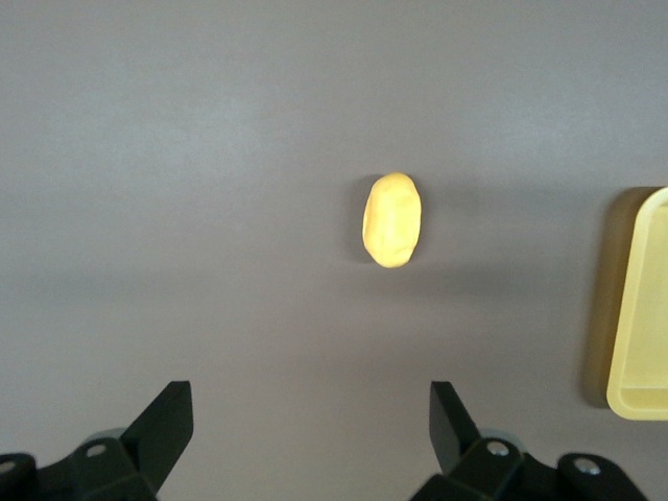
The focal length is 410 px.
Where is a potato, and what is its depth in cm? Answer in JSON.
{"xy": [390, 224], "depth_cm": 37.7}
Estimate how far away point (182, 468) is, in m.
0.502
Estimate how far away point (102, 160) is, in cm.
42.5
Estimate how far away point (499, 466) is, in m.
0.098
